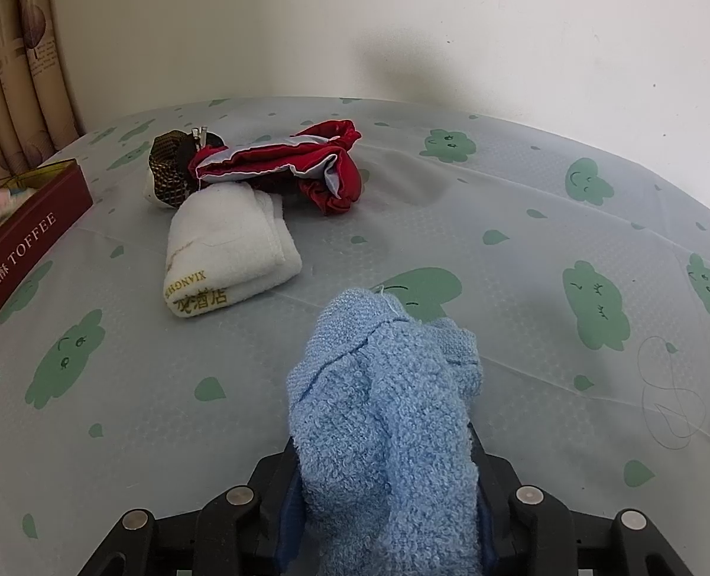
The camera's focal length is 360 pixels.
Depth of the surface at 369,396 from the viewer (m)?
~0.092 meters
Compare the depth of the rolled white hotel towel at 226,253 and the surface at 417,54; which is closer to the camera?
the rolled white hotel towel at 226,253
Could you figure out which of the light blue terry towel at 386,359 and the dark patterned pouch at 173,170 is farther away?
the dark patterned pouch
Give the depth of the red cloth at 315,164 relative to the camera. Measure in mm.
~187 millimeters
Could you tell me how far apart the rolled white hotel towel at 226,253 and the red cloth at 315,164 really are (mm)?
~68 millimeters
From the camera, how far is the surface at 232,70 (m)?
~0.432 meters
